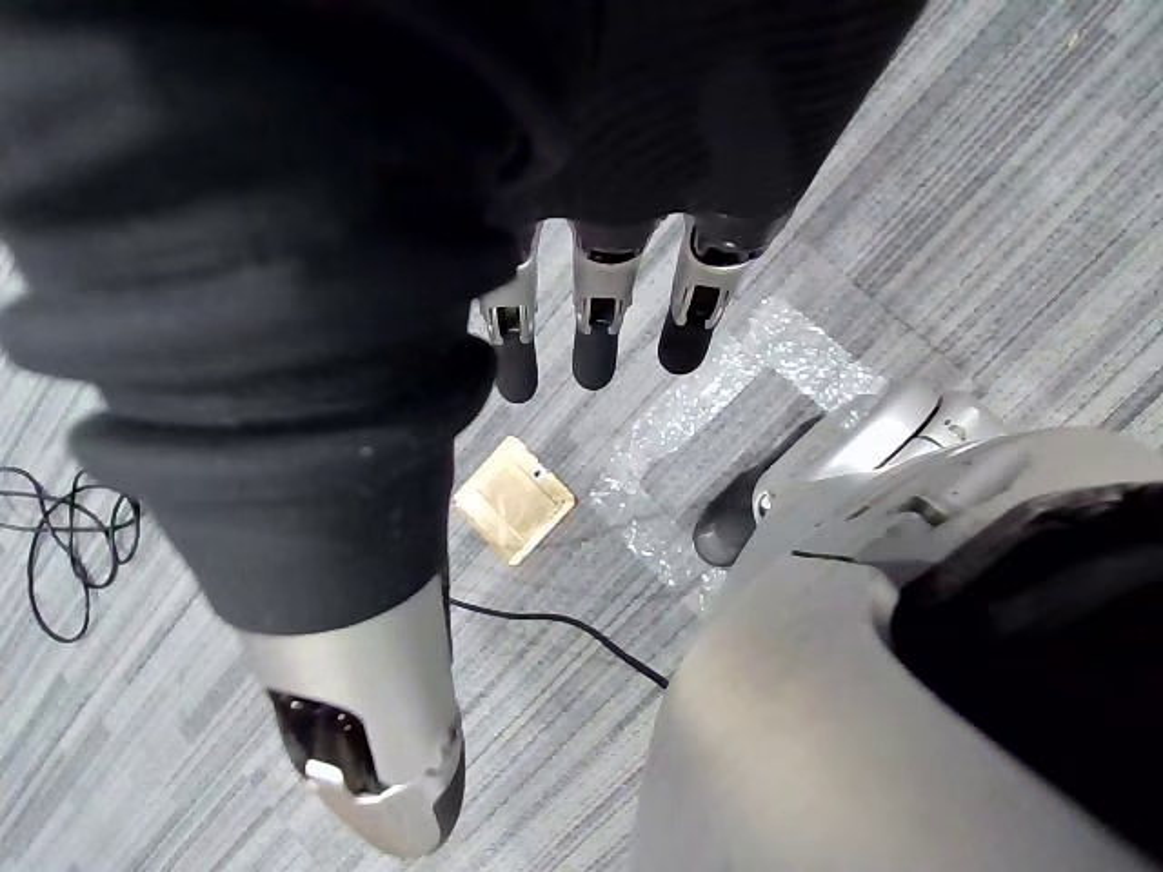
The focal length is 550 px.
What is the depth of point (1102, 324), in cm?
45.9
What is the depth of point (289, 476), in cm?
5.0
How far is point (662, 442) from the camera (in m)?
0.553
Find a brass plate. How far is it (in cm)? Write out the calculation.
Pixel: (515, 500)
Edges: (479, 469), (546, 533)
Apparent span = sqrt((546 - 479)**2 + (533 - 469)**2) = 93 px
True span ~ 10.3 cm
Distance from the camera = focal length * true span / apparent span = 550 * 10.3 / 93 = 60.9 cm
